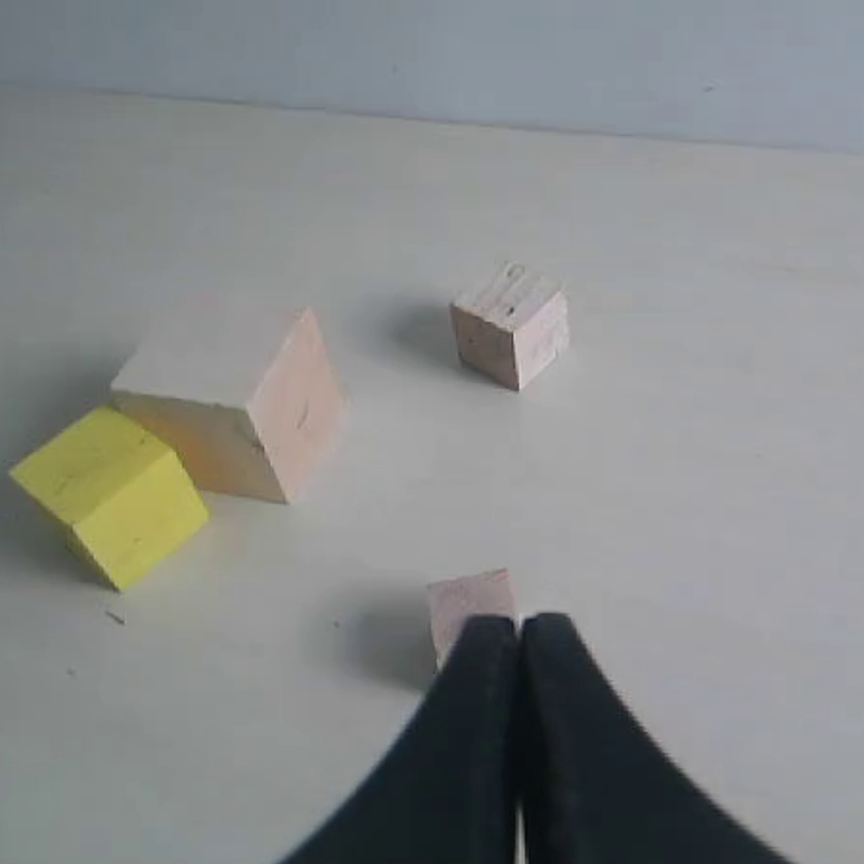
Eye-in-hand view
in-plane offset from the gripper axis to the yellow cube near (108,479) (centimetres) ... left: 19; down: 12
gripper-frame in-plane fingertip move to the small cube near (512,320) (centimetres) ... right: 1; down: 6
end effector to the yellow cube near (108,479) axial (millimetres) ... 328
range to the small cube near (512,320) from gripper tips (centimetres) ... 42
